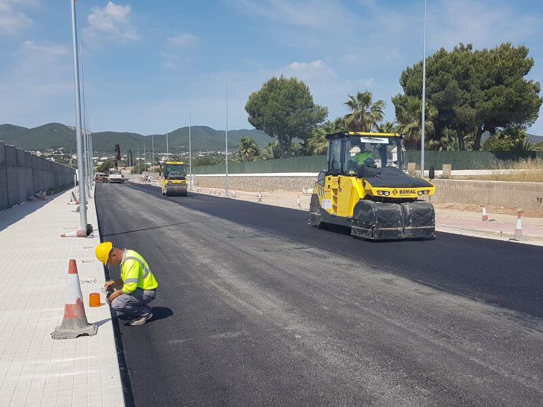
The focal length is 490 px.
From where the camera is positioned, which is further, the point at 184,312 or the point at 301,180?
the point at 301,180

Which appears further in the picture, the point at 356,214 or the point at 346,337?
the point at 356,214

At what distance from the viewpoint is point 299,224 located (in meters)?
17.3

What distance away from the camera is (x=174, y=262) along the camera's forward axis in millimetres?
10322

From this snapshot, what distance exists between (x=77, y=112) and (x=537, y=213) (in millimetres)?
15857

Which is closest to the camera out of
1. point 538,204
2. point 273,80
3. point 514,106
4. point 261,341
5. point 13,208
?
point 261,341

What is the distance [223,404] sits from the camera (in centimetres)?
406

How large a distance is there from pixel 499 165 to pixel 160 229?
29542 mm

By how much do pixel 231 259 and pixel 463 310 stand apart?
17.6ft

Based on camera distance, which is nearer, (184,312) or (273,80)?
(184,312)

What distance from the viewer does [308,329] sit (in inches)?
230

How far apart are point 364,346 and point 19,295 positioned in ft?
17.4

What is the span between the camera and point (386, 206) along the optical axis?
12148mm

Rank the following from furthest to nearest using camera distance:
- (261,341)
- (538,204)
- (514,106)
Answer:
(514,106)
(538,204)
(261,341)

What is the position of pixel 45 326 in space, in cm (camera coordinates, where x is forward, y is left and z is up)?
(606, 267, -147)

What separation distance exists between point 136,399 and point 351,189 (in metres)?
9.70

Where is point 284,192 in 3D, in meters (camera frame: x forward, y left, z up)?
(43.27, -1.20, 1.00)

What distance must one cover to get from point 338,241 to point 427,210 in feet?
7.96

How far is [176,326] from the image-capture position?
20.2ft

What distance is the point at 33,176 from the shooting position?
112ft

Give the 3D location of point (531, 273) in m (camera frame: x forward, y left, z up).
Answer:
(8.58, -4.69, -1.27)

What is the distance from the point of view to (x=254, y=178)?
52760 millimetres

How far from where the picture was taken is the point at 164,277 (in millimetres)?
8921
